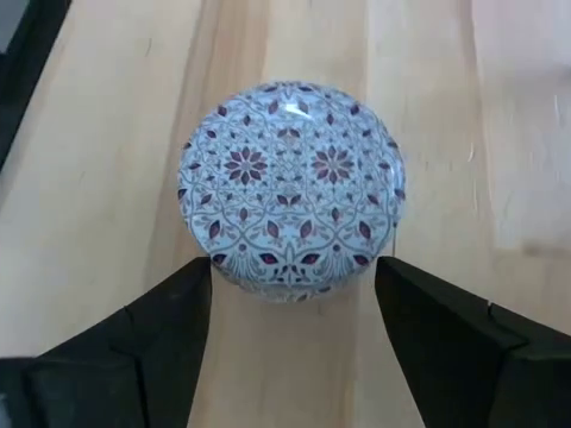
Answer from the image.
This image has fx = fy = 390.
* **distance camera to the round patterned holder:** 9.7 centimetres
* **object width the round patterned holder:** 5.7 centimetres
